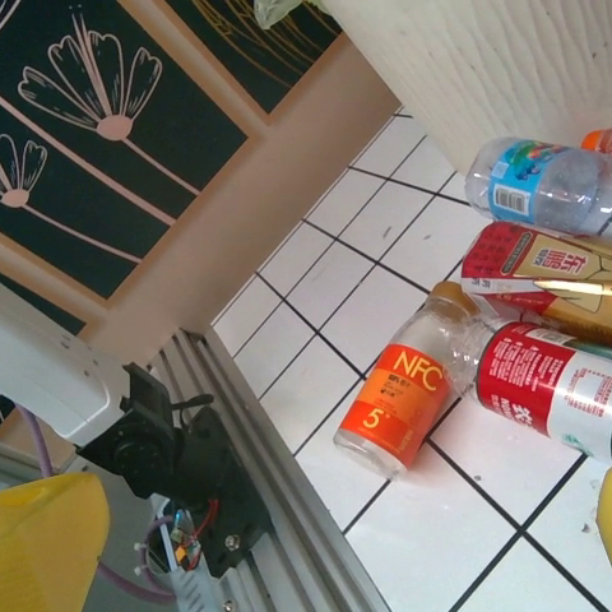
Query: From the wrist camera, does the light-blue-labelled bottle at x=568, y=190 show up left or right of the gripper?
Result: Right
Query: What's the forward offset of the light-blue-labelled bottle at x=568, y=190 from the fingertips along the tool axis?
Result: 290 millimetres
